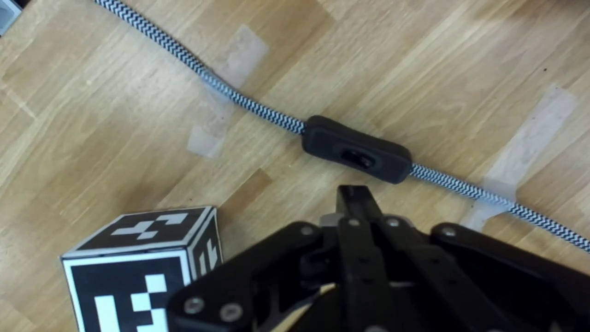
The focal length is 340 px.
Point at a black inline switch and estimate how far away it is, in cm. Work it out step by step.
Position in the image: (339, 144)
Edges: (305, 131), (410, 170)
Size in pixels = √((410 - 305)² + (170 - 131)²) = 112 px
True size ≈ 5.7 cm
Distance = focal length · true size / size in pixels = 340 · 5.7 / 112 = 17.3 cm
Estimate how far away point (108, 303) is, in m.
0.138
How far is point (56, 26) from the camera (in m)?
0.172
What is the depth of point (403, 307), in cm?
8.6
